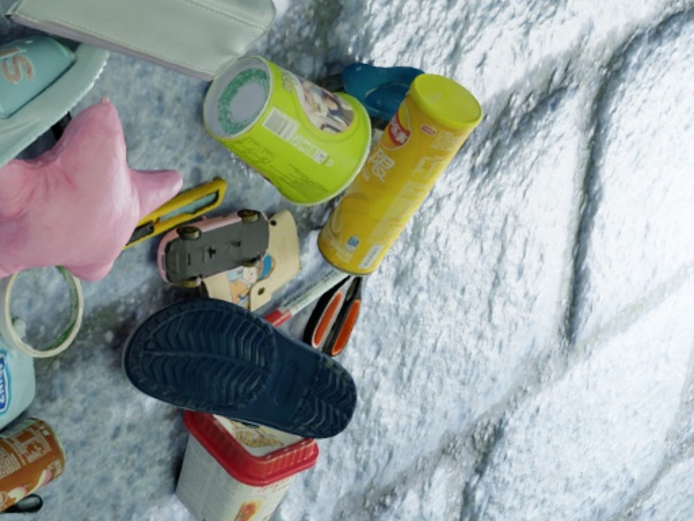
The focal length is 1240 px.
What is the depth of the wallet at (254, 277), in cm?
121.0
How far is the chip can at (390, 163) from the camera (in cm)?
120.2
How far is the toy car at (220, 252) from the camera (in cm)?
114.1
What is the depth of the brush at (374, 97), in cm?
120.4
